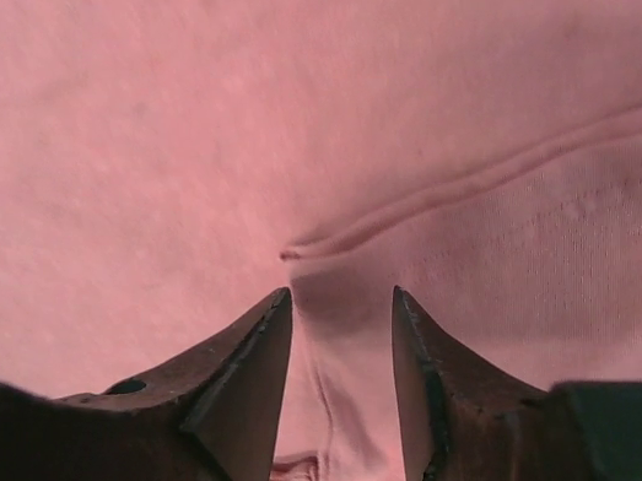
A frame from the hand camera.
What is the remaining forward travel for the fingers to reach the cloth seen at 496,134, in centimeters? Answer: 4.1 centimeters
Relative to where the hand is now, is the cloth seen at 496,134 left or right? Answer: Right
